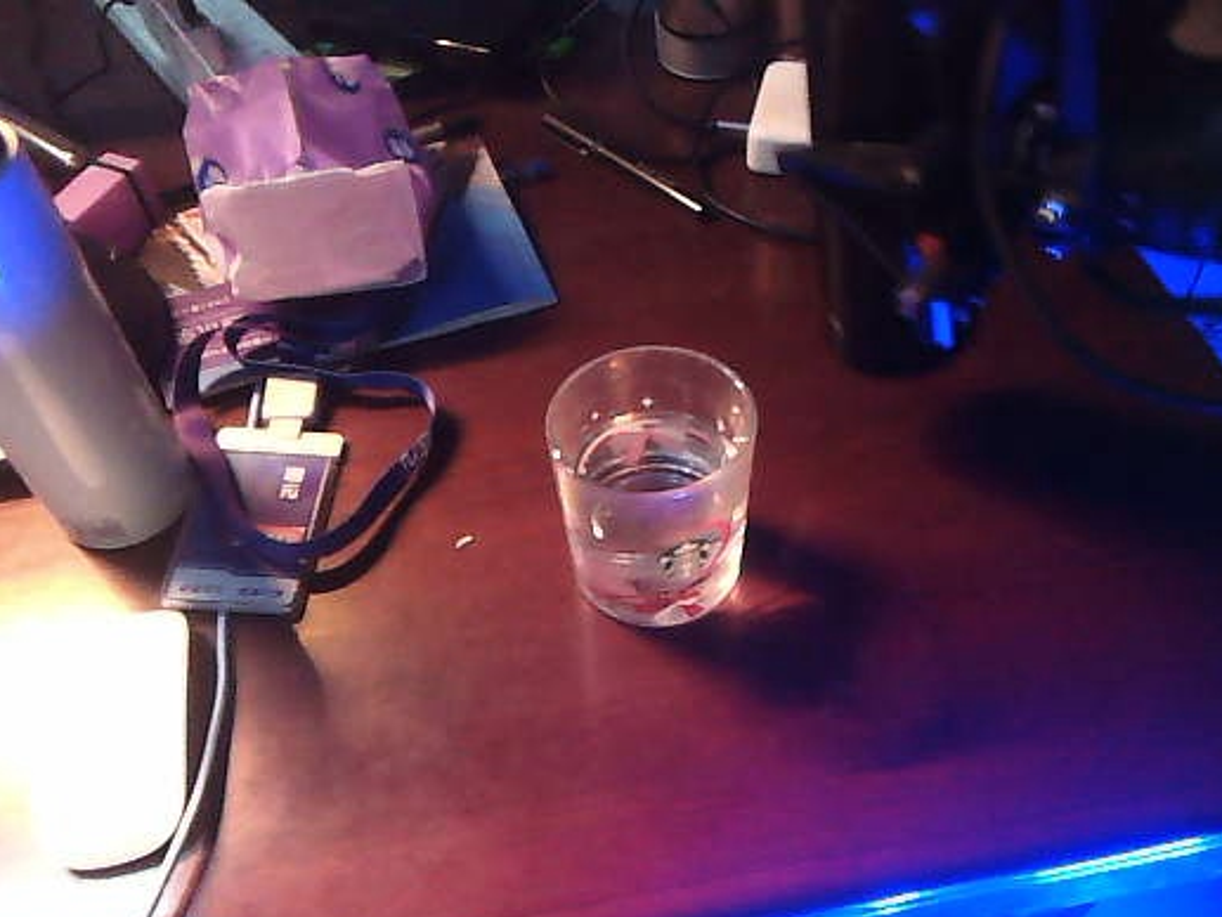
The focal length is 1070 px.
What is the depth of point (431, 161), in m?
0.594
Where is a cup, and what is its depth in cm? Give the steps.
Position in the image: (651, 485)
Edge pixels: (651, 346), (651, 627)
Span in the image = 627 - 346 = 281 px
True span ≈ 11.5 cm
Depth = focal length · true span / span in the image = 1070 · 11.5 / 281 = 43.8 cm
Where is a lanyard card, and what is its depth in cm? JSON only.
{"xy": [268, 509], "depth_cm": 49.1}
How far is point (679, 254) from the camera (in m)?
0.591
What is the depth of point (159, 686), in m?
0.433
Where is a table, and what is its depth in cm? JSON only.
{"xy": [551, 781], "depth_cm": 41.1}
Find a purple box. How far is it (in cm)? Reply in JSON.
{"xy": [303, 178], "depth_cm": 49.6}
